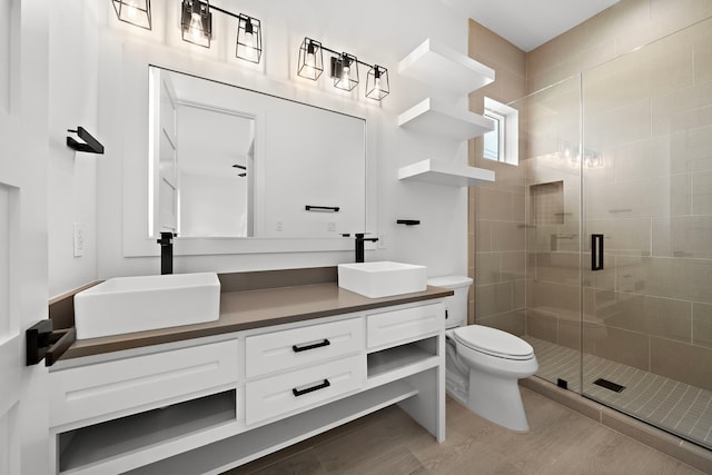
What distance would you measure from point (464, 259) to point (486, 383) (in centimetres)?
98

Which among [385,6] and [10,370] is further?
[385,6]

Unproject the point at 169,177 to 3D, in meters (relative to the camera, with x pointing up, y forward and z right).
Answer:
(0.28, 1.37, -0.88)

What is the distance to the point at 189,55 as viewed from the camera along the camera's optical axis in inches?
55.2

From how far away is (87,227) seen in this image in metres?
1.14

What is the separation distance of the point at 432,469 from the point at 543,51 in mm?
3498

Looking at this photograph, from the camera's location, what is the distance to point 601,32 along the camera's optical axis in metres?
2.40

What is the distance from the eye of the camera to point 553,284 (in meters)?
2.34

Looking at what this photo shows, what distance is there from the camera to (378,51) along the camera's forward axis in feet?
6.54

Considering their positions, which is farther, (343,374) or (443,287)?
(443,287)

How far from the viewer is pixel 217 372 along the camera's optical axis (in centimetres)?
97

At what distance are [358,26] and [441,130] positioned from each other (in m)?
0.89

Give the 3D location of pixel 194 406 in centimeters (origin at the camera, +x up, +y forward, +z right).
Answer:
(-64, 111, -62)

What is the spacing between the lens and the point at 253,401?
1027 millimetres

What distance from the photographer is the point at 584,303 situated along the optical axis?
84.2 inches

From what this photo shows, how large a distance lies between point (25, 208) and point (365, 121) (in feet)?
5.55

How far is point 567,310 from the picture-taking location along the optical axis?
224 centimetres

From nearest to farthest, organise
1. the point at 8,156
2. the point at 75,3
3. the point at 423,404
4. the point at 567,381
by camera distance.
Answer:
the point at 8,156
the point at 75,3
the point at 423,404
the point at 567,381

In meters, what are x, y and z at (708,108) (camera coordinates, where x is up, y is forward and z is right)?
(0.74, 1.68, 2.02)

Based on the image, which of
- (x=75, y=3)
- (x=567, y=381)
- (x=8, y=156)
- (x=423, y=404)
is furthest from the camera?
(x=567, y=381)

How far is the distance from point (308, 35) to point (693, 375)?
10.3ft

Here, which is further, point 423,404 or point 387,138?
point 387,138

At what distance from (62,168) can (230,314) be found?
73 centimetres
